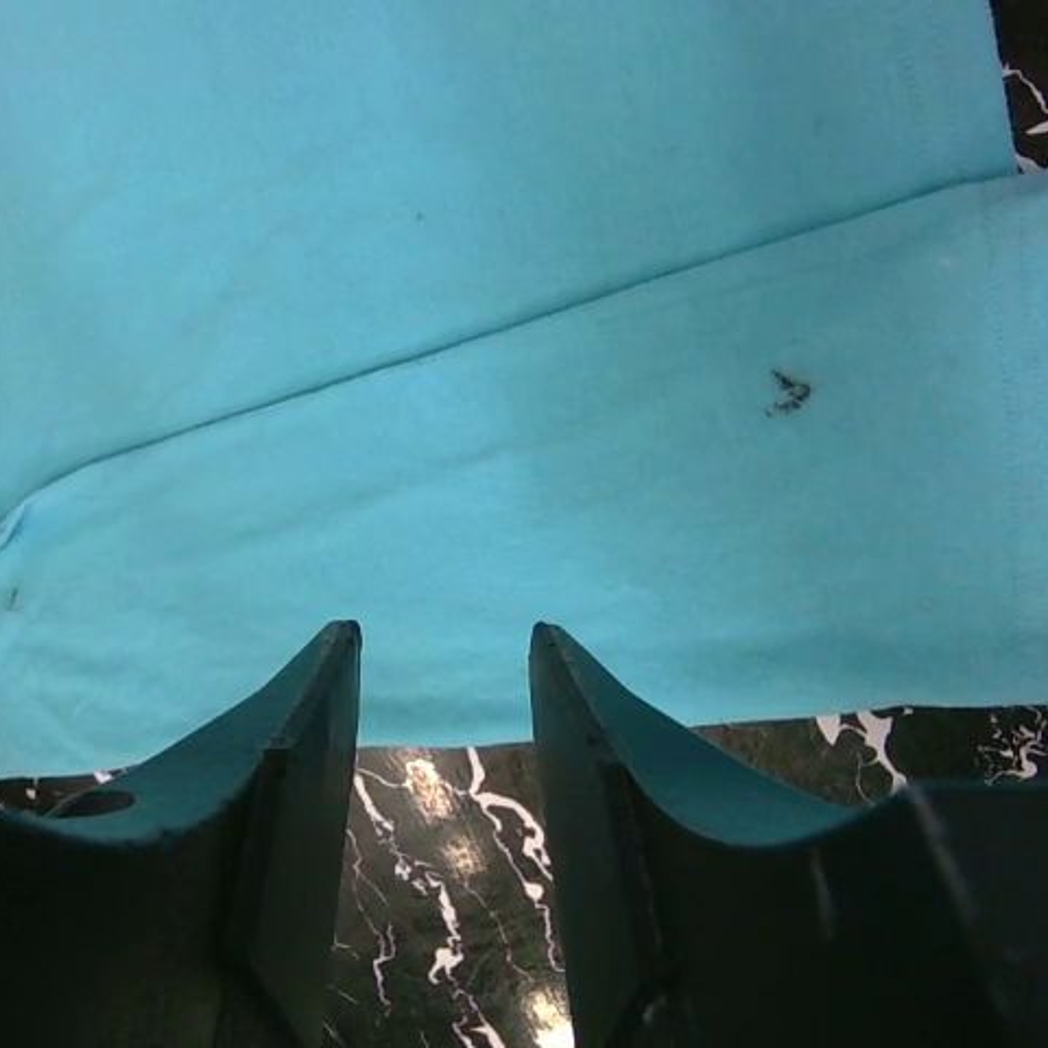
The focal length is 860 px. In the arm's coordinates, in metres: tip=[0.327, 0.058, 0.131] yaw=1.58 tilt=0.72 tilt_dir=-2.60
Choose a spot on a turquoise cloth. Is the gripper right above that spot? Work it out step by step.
Turquoise cloth: at (658, 328)
Spot straight below the gripper: (609, 502)
Error right in the image ~ 0.012 m
Error up in the image ~ 0.050 m
Image right, in the arm's axes = (cos(yaw), sin(yaw)) = (cos(1.58), sin(1.58)) = (-0.009, 1.000)
Image up, in the arm's axes = (-sin(yaw), cos(yaw)) = (-1.000, -0.009)
Move = error right * image right + error up * image up = 0.012 * (-0.009, 1.000) + 0.050 * (-1.000, -0.009) = (-0.050, 0.012) m
Target = tip + move = (0.327, 0.058) + (-0.050, 0.012) = (0.277, 0.070) m
Length of the move = sqrt((-0.050)**2 + 0.012**2) = 0.051 m
Lined up (within 0.02 m)? 0.051 >= 0.02, so no
